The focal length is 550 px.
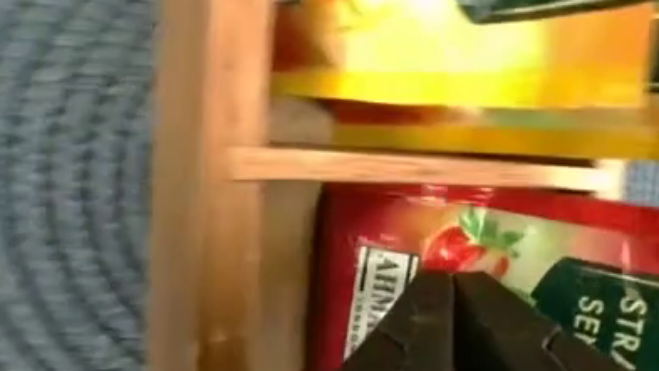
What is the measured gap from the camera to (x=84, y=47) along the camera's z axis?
0.345 ft

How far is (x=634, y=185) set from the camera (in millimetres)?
171

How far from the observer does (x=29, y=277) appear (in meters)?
0.106

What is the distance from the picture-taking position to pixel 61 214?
107mm

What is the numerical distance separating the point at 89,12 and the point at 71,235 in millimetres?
41

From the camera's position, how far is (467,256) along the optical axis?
0.107 metres

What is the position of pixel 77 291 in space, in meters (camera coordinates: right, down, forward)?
(-0.047, 0.020, 0.109)

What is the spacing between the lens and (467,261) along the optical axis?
0.107m

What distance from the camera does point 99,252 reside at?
0.360ft

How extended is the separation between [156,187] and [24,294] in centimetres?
3.0

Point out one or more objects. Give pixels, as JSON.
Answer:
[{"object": "wooden side wall", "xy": [202, 136]}]

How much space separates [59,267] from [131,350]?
0.022 meters

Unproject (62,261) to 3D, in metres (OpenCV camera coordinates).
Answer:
(-0.049, 0.014, 0.108)

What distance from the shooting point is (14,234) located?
10.4cm
